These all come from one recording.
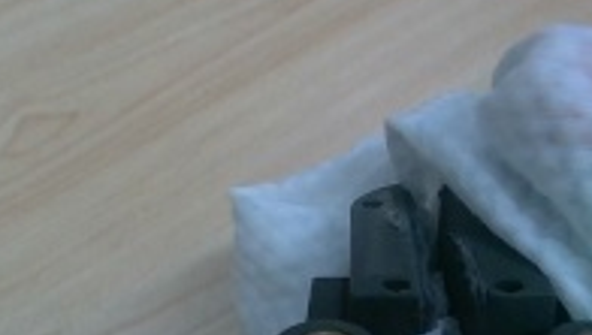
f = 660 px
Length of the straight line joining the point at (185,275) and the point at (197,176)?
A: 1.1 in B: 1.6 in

A

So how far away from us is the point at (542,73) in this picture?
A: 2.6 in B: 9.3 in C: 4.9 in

A

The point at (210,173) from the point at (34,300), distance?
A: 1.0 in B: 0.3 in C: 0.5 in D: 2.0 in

D

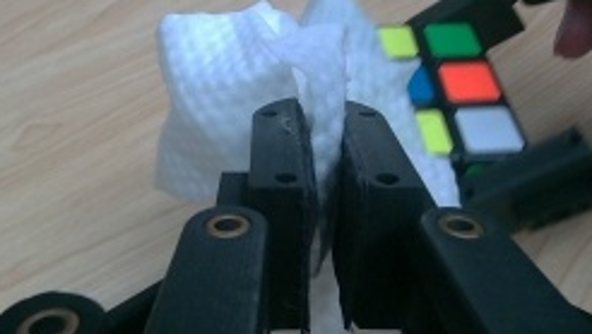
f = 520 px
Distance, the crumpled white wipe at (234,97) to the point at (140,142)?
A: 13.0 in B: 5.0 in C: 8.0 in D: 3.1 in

B

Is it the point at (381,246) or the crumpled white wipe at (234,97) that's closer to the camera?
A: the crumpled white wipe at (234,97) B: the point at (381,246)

B

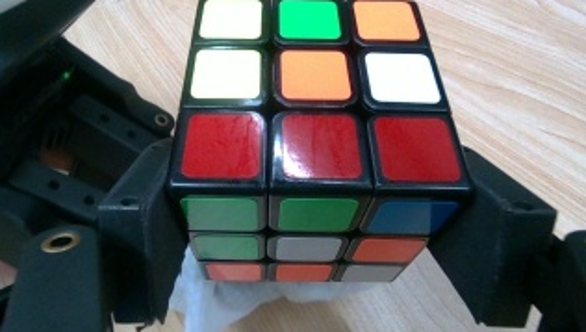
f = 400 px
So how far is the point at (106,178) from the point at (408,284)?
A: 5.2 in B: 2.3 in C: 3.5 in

A

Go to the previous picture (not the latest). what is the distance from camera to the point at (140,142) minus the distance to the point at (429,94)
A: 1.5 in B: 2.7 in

B

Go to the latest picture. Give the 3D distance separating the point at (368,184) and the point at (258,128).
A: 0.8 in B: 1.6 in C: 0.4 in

A

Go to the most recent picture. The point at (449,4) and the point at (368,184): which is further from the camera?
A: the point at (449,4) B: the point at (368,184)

A

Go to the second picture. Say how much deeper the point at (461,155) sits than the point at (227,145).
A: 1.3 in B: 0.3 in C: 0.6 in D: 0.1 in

A

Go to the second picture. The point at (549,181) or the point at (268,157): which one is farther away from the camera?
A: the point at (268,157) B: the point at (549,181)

B

